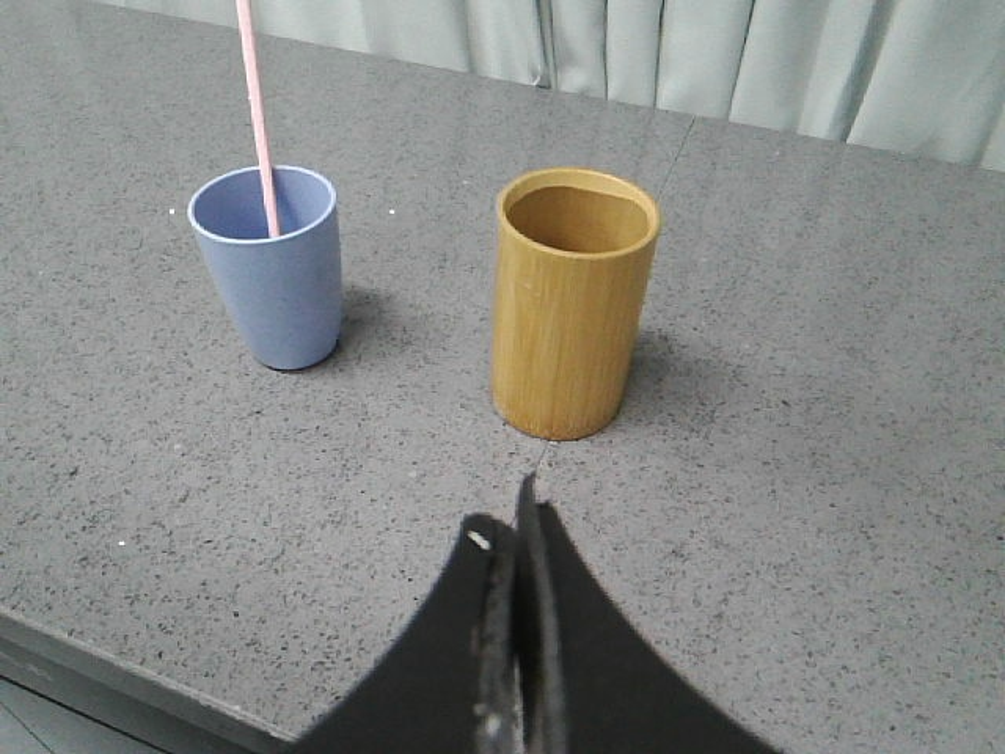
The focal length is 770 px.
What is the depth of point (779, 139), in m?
0.721
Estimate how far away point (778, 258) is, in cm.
58.4
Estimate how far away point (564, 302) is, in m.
0.373
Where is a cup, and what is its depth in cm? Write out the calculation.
Pixel: (277, 283)
Edge pixels: (211, 273), (339, 262)
Apparent span = sqrt((339 - 211)**2 + (273 - 262)**2) = 128 px
True span ~ 6.9 cm
Depth = focal length * true span / apparent span = 770 * 6.9 / 128 = 41.5 cm
